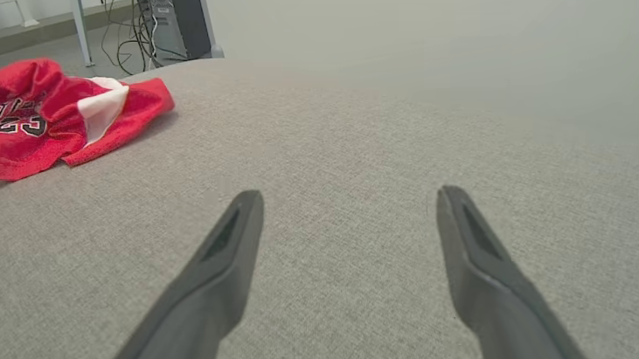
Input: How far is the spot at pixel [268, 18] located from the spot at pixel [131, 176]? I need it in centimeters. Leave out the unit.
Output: 68.2
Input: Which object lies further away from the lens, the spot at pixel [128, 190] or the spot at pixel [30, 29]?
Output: spot at pixel [30, 29]
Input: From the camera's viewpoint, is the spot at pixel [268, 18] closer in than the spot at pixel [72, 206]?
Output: nope
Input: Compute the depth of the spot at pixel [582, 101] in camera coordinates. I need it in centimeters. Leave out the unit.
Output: 55.3
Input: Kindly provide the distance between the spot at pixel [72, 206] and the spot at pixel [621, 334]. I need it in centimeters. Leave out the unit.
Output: 29.5
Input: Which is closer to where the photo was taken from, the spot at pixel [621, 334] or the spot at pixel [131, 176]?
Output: spot at pixel [621, 334]
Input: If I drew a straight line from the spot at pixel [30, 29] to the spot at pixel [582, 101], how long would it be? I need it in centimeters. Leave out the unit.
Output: 236.2
